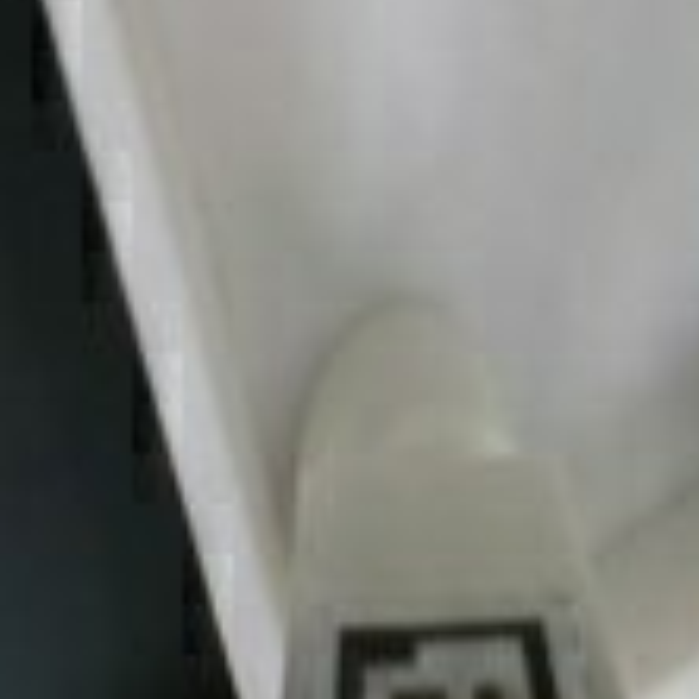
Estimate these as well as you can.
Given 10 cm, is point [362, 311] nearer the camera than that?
No.
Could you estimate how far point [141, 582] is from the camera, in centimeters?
15.5 cm.
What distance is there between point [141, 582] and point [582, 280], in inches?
2.9 in.
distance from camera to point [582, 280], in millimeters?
151 mm.
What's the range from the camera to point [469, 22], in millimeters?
143 mm.
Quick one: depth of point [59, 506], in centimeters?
15.2 cm.
